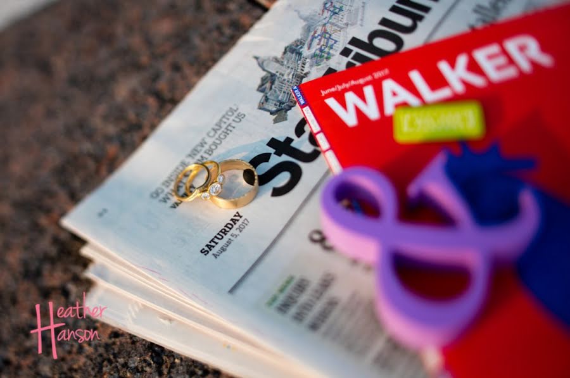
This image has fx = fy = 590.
**depth check: the gold wedding band at (x=241, y=198) vs the purple ampersand sign at (x=424, y=247), which is farther**
The gold wedding band is more distant.

**I want to know how far the point at (x=111, y=83) is from the camera.**
Estimated at 368 mm.

**From the camera's point of view, which is nearer: the point at (x=201, y=292) or the point at (x=535, y=300)?**
The point at (x=535, y=300) is nearer.

**Can you tell how far the point at (x=426, y=6) is from the camera?**
The point at (x=426, y=6) sits about 282 mm away.

**Now find how far the gold wedding band at (x=241, y=198) is from the purple ampersand sign at (x=424, y=247).**
approx 88 mm

**What is the direct line distance between the point at (x=111, y=83) and the point at (x=535, y=300)?**
It's about 274 mm.

